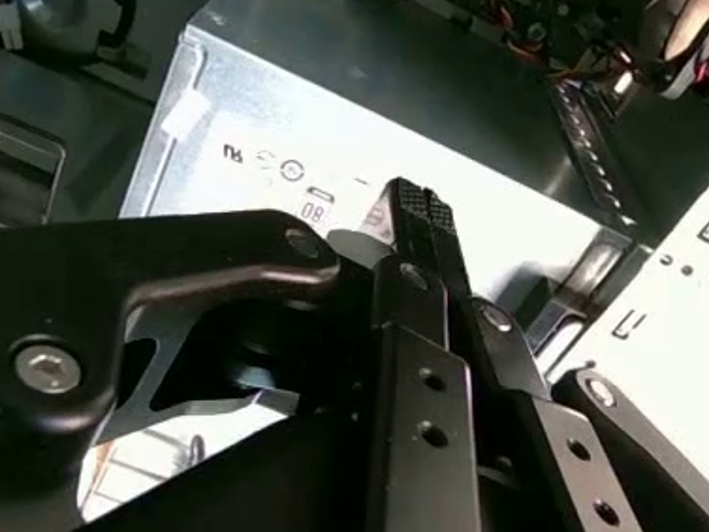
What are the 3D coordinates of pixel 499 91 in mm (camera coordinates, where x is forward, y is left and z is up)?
(273, -53, 64)

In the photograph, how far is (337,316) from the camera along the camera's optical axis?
0.377 feet

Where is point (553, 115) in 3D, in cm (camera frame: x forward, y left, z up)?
(28.3, -7.6, 5.7)

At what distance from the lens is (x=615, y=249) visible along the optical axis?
21.6cm

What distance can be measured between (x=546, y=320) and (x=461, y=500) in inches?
6.01

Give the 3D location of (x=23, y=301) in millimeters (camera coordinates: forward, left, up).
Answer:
(78, 34, -4)

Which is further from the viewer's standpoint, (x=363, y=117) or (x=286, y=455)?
(x=363, y=117)

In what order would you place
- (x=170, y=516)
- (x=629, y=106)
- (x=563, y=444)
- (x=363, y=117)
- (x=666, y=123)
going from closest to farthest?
(x=170, y=516), (x=563, y=444), (x=363, y=117), (x=666, y=123), (x=629, y=106)

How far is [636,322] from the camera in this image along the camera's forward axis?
0.212 metres

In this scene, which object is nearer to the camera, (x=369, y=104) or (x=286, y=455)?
(x=286, y=455)

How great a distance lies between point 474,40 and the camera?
31.3cm

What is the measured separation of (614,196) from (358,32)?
100mm

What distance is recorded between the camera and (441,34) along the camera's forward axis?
298 millimetres

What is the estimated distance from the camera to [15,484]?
7.0 centimetres

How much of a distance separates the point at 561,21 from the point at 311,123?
16.1 centimetres

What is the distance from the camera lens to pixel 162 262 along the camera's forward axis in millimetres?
95

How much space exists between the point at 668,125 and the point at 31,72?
267 millimetres

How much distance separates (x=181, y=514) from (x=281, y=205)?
15.3 centimetres

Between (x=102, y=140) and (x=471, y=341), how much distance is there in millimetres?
241

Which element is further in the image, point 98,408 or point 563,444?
point 563,444

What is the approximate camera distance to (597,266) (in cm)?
21.9

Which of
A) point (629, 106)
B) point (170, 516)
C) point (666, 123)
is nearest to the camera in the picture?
point (170, 516)

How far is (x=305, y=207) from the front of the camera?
21.6 centimetres
